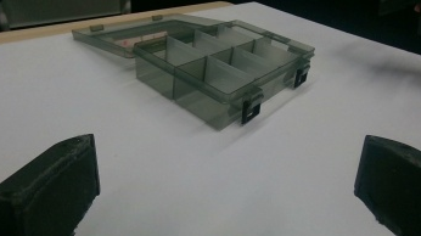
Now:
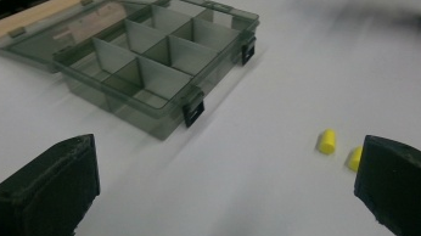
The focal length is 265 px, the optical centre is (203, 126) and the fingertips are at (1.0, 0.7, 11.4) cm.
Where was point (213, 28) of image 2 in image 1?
[272, 50]
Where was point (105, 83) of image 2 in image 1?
[179, 68]
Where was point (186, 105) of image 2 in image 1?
[248, 100]
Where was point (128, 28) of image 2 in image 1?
[196, 38]
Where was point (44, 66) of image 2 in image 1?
[121, 52]
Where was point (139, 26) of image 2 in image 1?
[208, 36]
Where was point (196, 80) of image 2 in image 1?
[259, 82]
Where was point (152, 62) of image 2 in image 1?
[220, 62]
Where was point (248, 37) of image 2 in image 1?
[304, 63]
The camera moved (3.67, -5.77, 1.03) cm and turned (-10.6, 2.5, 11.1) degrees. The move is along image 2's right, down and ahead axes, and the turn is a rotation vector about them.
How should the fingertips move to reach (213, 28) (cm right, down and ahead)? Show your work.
In image 1: (272, 50)
Lens distortion: small
With the camera's turn undone = (272, 50) rotated by (10.6, -2.5, -11.1) degrees = (243, -17)
Shift in y = -17 - 28 = -45 px
Pixels from centre = -17 - 126 = -143 px
Depth = (focal length × move down - pixels from centre × move ahead) / shift = (265 × (-5.77) - (-143) × 1.03) / (-45) = (-1529.05 - (-147.29)) / (-45) = -1381.76 / (-45) = 30.7 cm
Right of the camera = (x - centre x) × depth / focal length = (213 - 203) × 30.7 / 265 = 1.2 cm
Down from the camera = (y - centre y) × depth / focal length = (28 - 126) × 30.7 / 265 = -11.4 cm
From the fingertips = (right, down, depth) - fingertips = (1.2, -11.4, 30.7) - (1.0, 0.7, 11.4) = (0.2, -12.1, 19.3) cm
Would closing now pinch that exact spot? no
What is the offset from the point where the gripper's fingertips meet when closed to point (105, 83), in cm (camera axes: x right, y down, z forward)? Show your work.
In image 1: (179, 68)
Lens distortion: small
With the camera's turn undone = (179, 68) rotated by (10.6, -2.5, -11.1) degrees = (149, 21)
Shift in y = 21 - 83 = -62 px
Pixels from centre = 21 - 126 = -105 px
Depth = (focal length × move down - pixels from centre × move ahead) / shift = (265 × (-5.77) - (-105) × 1.03) / (-62) = (-1529.05 - (-108.15)) / (-62) = -1420.9 / (-62) = 22.9 cm
Right of the camera = (x - centre x) × depth / focal length = (105 - 203) × 22.9 / 265 = -8.5 cm
Down from the camera = (y - centre y) × depth / focal length = (83 - 126) × 22.9 / 265 = -3.7 cm
From the fingertips = (right, down, depth) - fingertips = (-8.5, -3.7, 22.9) - (1.0, 0.7, 11.4) = (-9.5, -4.4, 11.5) cm
Would closing now pinch that exact spot? no
